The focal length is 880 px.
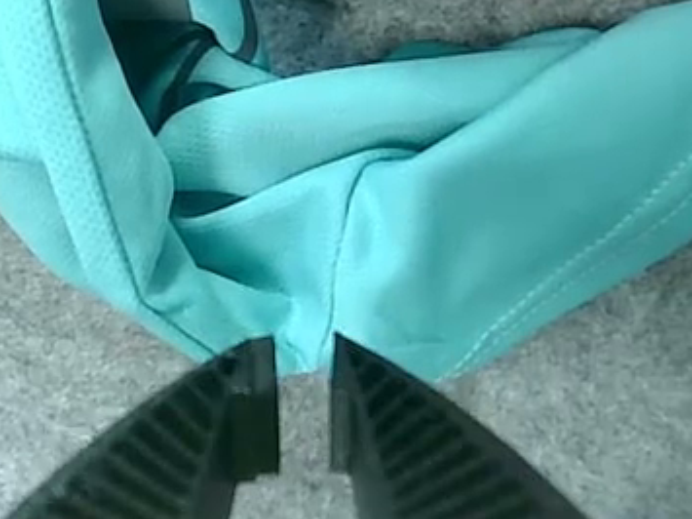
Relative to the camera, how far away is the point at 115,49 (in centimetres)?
17.0

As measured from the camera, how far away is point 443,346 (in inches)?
7.68

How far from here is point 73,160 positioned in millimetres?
147

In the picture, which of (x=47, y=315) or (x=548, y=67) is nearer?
(x=548, y=67)

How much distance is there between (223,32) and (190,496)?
0.10 metres

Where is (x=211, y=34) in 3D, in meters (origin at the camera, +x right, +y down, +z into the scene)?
(-0.027, -0.044, 0.171)

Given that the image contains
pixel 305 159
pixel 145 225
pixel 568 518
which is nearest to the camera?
pixel 568 518

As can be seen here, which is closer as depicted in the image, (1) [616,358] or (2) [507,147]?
(2) [507,147]

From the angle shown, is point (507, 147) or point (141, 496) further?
point (507, 147)

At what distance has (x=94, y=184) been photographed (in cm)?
14.9

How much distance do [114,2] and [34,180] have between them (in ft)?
0.12

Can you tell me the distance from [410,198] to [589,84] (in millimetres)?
41

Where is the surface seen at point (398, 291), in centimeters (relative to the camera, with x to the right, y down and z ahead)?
(1.1, 0.7, 18.0)

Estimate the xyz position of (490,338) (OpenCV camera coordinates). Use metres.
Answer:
(0.032, 0.018, 0.200)

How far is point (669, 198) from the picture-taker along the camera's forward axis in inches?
7.16

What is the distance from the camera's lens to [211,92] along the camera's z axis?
0.580 ft

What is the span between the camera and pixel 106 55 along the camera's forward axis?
15.1 centimetres

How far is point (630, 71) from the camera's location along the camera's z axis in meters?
0.17

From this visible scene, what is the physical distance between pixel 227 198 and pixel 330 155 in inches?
0.94

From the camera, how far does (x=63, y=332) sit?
23.1 centimetres

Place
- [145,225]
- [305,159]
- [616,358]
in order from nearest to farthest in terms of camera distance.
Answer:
[145,225] → [305,159] → [616,358]

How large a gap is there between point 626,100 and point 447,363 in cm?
6.9

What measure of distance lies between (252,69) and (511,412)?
0.344ft
